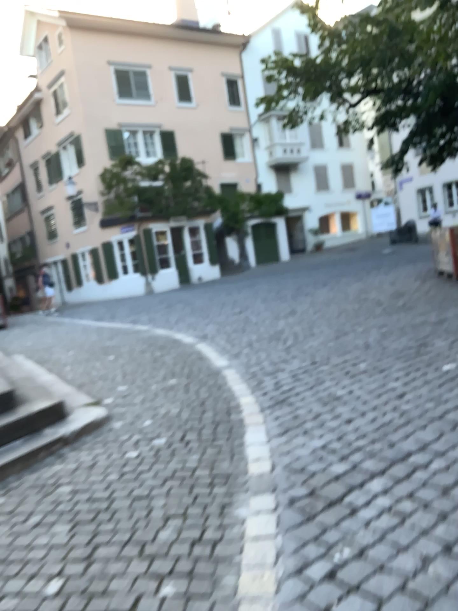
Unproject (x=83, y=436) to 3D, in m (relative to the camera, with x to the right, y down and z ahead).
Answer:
(-1.06, 1.02, 3.79)

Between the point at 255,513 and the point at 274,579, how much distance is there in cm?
51

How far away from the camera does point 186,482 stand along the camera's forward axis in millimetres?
2898

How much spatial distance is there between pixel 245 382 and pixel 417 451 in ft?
7.23

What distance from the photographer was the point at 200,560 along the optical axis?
2.15 m

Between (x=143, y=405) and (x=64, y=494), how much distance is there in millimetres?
1528

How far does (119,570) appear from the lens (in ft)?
7.04

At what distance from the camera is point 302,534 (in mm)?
2246

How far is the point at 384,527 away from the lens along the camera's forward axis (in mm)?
2211

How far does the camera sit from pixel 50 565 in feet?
7.33

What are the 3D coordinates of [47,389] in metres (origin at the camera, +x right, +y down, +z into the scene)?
(-1.57, 0.78, 4.47)

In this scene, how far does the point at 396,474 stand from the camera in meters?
2.64

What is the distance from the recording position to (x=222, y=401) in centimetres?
437

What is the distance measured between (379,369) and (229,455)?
1.95 m

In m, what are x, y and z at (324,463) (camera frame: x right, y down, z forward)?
(0.55, 0.93, 2.92)

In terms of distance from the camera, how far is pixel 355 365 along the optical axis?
486cm

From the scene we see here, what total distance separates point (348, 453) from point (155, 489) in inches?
44.2
